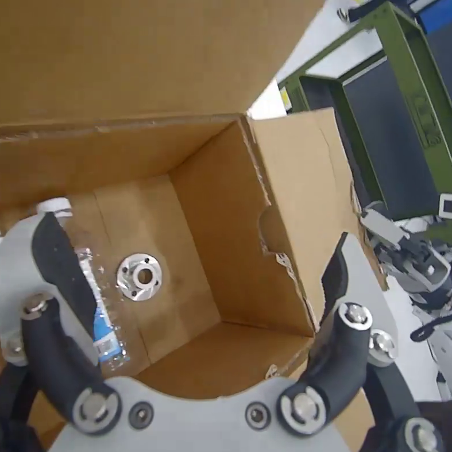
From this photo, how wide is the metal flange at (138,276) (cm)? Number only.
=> 5.4
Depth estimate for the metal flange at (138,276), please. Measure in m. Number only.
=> 0.328
